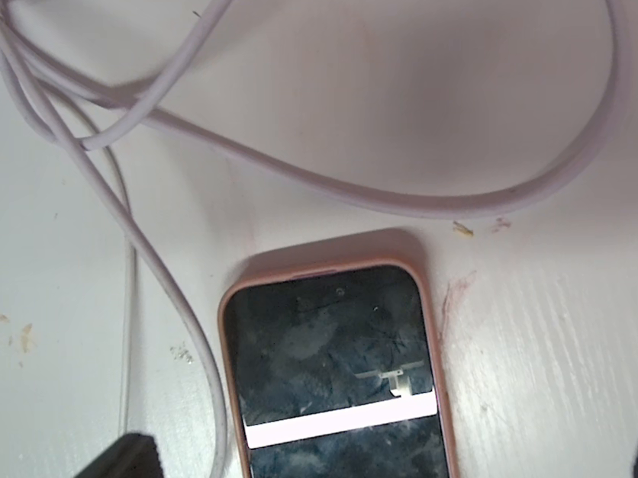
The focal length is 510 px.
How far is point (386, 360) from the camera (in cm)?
17.8
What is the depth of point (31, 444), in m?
0.196
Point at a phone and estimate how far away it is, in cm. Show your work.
Location: (331, 352)
Endpoints: (245, 473), (451, 442)
Span in pixels = sqrt((451 - 245)^2 + (473 - 442)^2) = 208 px
True span: about 7.4 cm
Depth = focal length * true span / span in pixels = 510 * 7.4 / 208 = 18.1 cm
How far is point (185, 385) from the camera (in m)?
0.192
